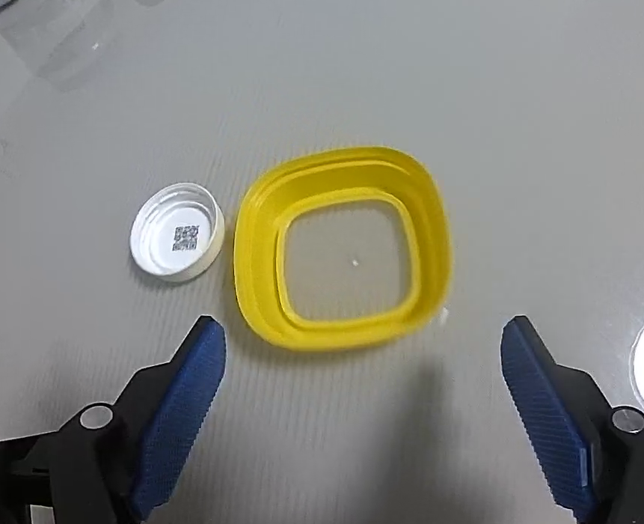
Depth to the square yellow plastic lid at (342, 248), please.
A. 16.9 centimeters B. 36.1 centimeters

A.

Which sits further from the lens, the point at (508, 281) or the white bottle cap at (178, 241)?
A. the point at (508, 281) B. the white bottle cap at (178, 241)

B.

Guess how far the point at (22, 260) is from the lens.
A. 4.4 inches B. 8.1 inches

B.

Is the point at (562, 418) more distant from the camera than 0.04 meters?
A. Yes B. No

A.

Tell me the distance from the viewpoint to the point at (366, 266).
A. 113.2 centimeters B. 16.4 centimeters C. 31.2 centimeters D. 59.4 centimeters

B.

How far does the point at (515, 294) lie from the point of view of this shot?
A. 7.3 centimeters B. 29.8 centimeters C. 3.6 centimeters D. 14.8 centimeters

D.

